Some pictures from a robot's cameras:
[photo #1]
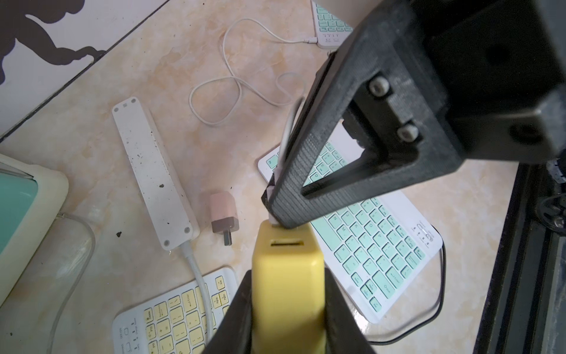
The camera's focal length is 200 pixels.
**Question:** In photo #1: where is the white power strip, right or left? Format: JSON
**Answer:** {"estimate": "left"}

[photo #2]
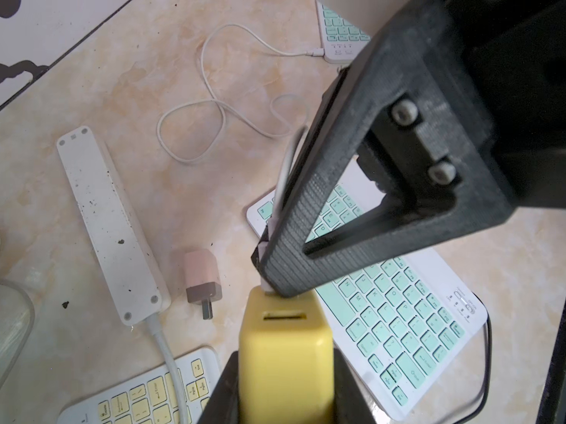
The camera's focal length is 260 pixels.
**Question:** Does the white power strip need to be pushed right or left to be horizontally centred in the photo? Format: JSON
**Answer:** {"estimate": "right"}

